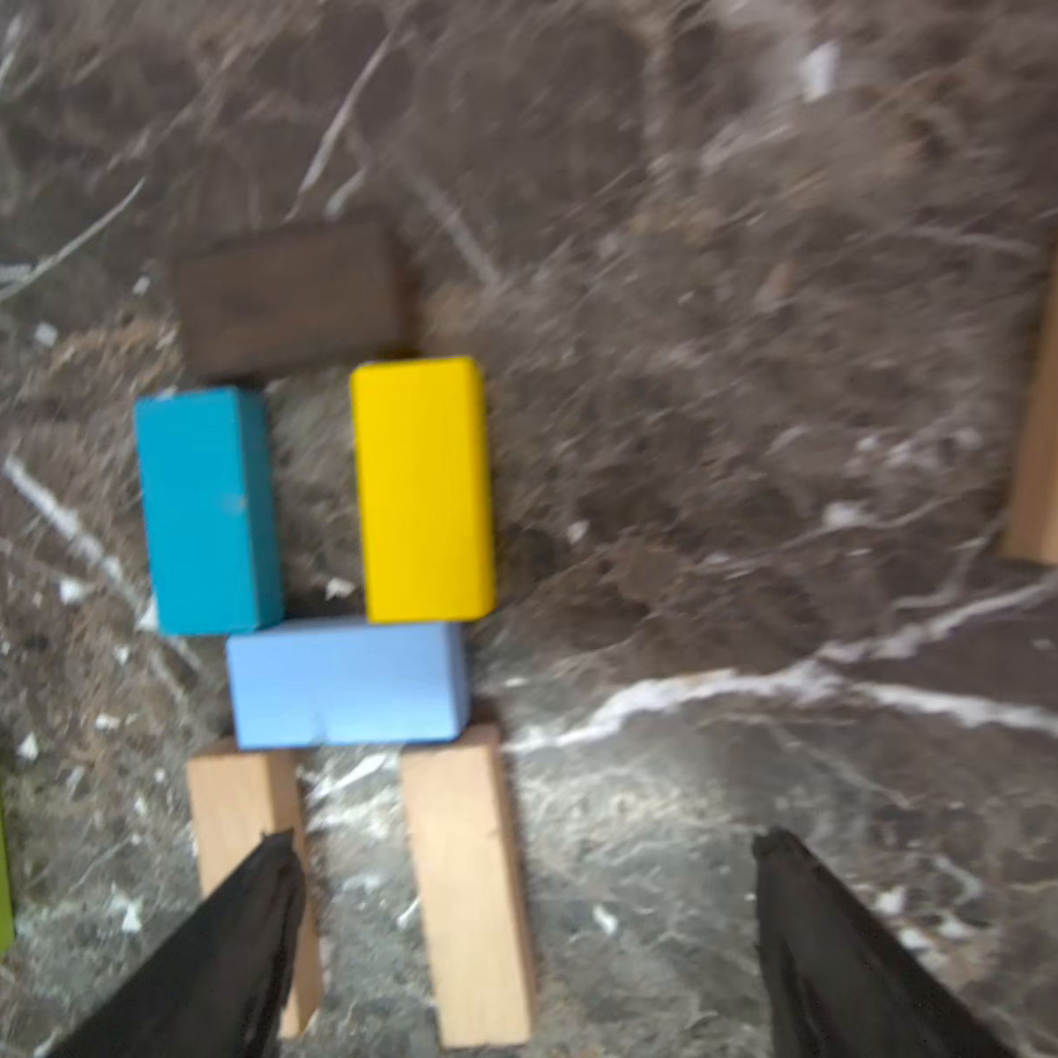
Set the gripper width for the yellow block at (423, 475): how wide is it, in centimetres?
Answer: About 3.3 centimetres
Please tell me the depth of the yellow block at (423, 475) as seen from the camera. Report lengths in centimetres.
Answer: About 14.7 centimetres
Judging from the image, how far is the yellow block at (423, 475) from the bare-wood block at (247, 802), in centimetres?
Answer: About 9.8 centimetres
